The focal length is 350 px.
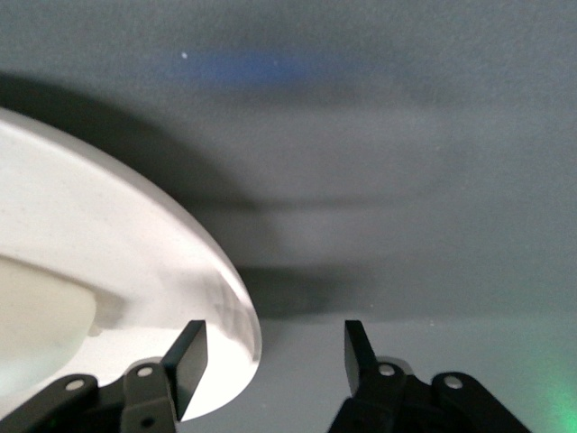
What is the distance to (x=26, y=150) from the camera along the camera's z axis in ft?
0.323

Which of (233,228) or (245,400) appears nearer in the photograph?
(233,228)

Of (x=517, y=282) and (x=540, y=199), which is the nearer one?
(x=540, y=199)

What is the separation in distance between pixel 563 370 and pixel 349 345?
157mm

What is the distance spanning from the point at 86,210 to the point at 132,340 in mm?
82

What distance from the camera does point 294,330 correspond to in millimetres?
178

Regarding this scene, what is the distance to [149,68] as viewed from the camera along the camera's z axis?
96 millimetres

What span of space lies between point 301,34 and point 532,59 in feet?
0.209

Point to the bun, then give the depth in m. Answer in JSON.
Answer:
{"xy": [35, 316], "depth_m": 0.140}

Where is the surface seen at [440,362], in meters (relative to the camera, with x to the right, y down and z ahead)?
(0.086, 0.083, 0.199)

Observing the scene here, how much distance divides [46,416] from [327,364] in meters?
0.142

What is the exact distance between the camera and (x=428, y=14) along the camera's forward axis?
88mm

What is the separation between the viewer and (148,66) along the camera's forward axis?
0.096 meters

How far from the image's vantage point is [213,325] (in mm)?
158

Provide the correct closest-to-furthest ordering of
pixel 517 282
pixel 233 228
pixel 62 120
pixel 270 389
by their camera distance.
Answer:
pixel 62 120 < pixel 233 228 < pixel 517 282 < pixel 270 389

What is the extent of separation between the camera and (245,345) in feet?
0.491

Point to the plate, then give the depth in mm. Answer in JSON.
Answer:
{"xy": [107, 244], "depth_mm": 134}

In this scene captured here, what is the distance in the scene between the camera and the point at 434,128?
108mm

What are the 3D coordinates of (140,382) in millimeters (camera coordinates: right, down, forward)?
(-47, 51, 108)
